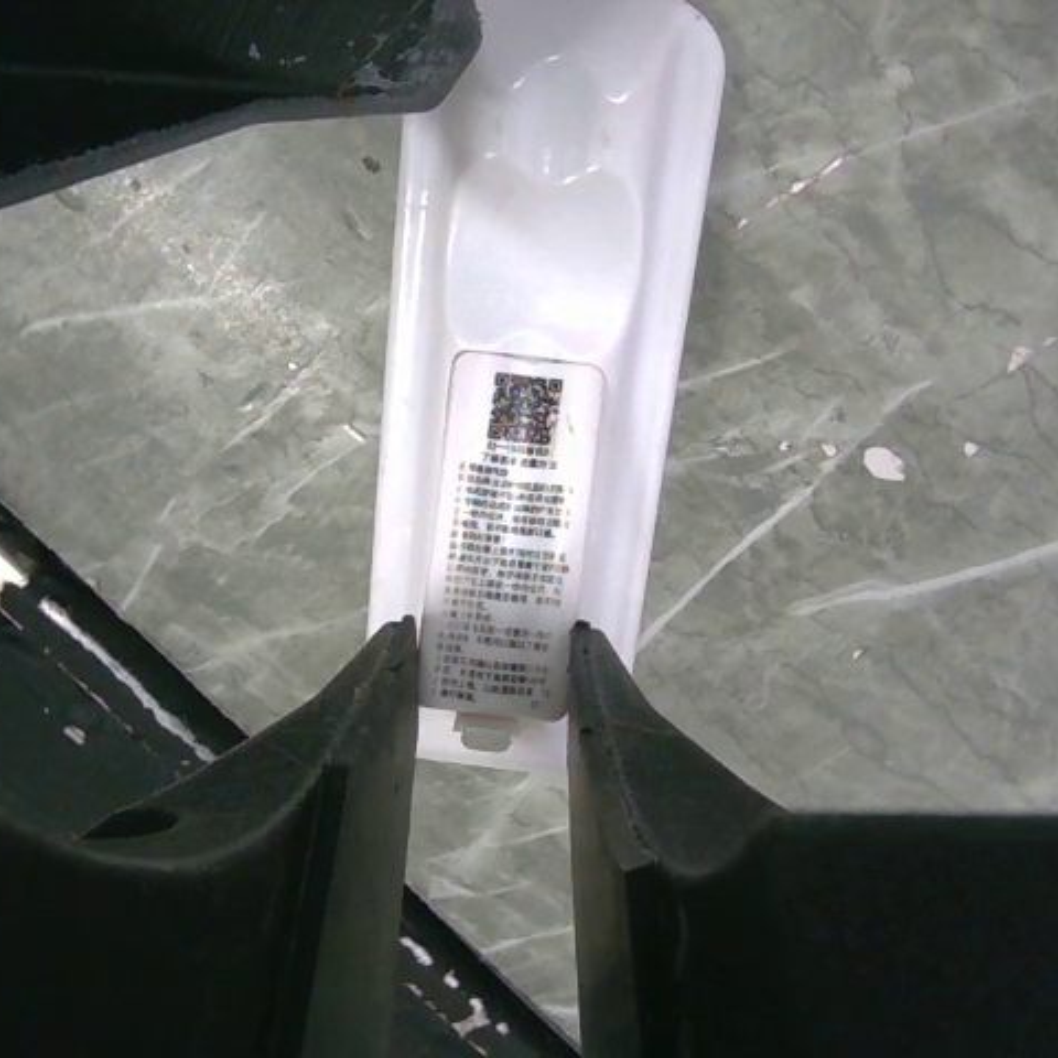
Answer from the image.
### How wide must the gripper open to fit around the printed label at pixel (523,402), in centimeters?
2.3 centimeters

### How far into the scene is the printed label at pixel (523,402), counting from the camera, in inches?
5.9 inches

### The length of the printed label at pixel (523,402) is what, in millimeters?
55 millimeters

